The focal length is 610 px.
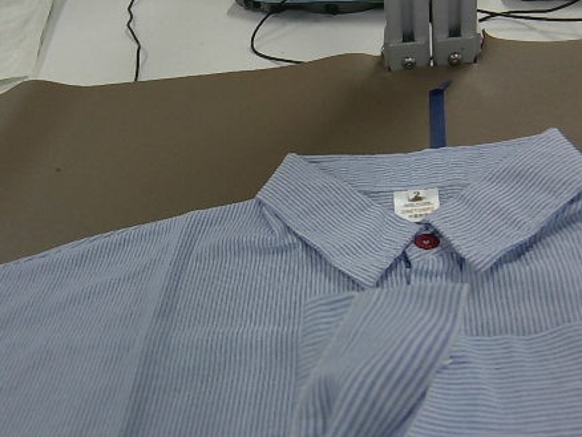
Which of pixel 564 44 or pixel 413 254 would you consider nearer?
pixel 413 254

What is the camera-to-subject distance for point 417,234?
34.7cm

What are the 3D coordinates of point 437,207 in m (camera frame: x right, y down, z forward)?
(0.085, -0.006, 0.359)

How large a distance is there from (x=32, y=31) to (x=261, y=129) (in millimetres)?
630

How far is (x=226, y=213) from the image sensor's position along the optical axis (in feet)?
1.275

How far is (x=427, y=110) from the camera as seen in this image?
42.7cm

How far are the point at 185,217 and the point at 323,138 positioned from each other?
0.111 meters

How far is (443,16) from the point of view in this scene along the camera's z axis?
42.6cm

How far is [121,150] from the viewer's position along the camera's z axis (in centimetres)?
46.1

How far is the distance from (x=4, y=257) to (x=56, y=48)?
1.820 feet

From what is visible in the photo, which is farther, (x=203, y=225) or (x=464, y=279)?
(x=203, y=225)

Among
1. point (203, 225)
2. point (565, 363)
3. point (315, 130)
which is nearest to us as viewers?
point (565, 363)

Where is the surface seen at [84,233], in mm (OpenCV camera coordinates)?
(-136, 10, 401)

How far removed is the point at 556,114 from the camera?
0.401 meters

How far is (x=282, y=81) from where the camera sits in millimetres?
488

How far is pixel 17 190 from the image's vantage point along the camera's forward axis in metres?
0.448

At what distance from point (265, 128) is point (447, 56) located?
5.60 inches

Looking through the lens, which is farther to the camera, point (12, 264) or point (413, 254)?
point (12, 264)

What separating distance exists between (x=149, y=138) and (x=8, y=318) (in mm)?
172

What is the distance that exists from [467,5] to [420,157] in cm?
11.7

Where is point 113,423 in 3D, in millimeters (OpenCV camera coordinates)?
(-85, 98, 296)

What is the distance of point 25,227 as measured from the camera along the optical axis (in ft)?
1.364

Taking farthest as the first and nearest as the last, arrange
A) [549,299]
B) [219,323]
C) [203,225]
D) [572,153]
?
[203,225]
[572,153]
[219,323]
[549,299]
